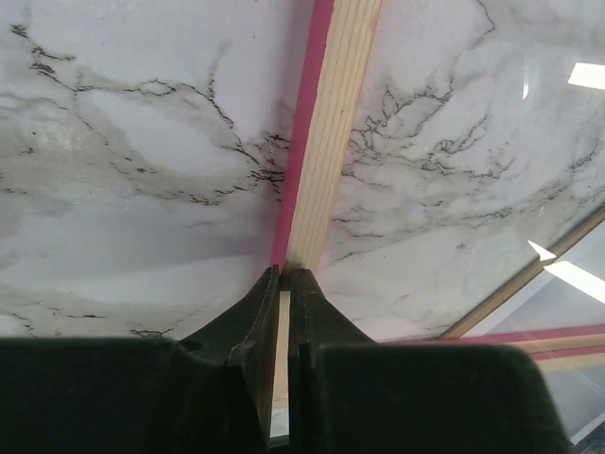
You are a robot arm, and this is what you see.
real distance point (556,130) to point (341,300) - 134 millimeters
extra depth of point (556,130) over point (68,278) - 32 millimeters
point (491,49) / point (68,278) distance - 191 millimeters
